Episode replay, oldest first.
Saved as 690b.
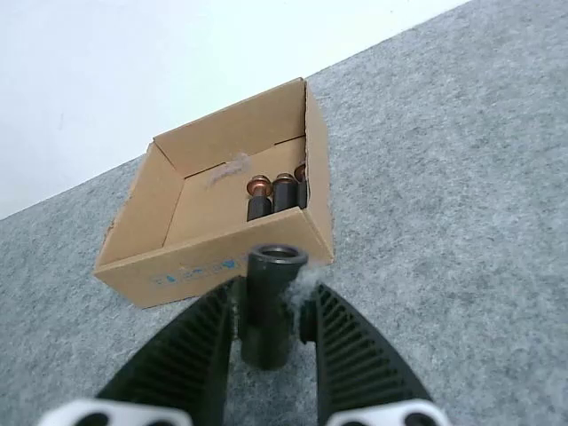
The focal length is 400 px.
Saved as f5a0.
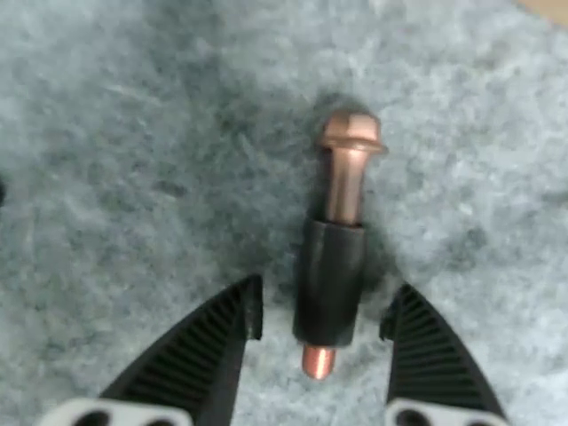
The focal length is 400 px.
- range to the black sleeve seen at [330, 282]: 107 mm
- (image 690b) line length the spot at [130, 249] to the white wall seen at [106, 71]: 221 mm
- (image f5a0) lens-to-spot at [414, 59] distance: 108 mm
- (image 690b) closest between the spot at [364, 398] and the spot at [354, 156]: the spot at [364, 398]
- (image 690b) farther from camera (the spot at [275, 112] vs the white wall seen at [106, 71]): the white wall seen at [106, 71]
